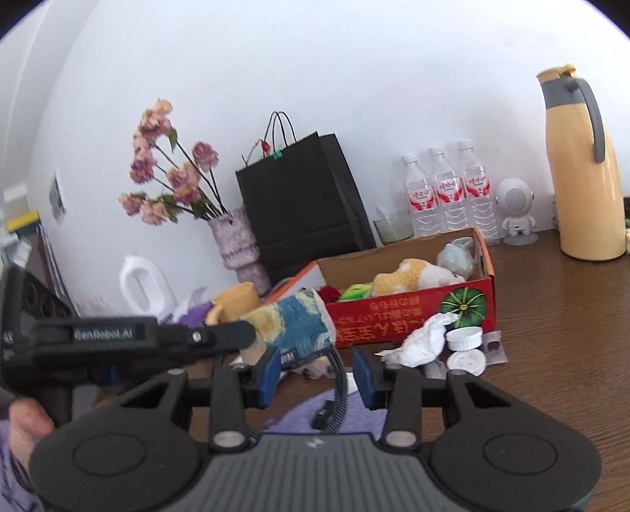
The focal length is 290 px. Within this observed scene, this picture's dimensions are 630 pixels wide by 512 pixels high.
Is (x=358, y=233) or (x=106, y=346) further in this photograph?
(x=358, y=233)

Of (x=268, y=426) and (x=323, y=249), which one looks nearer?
(x=268, y=426)

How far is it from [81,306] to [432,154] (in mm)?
2710

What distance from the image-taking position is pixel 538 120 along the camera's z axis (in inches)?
16.35

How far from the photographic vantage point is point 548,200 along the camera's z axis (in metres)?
0.48

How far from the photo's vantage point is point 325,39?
0.52 m

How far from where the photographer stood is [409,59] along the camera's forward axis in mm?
479

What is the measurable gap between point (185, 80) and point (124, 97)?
42.4cm

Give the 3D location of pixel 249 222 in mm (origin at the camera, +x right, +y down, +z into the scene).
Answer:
(-178, -164, 748)

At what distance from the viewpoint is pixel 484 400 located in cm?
7.3

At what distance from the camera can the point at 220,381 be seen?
0.269ft

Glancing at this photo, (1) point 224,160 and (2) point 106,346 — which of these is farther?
(1) point 224,160

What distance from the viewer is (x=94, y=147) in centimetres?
104.9

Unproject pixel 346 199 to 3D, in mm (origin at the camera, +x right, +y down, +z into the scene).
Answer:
(63, -179, 597)

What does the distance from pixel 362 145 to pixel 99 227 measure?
144.7cm

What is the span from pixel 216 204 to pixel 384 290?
610 mm

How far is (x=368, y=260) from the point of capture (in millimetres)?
564
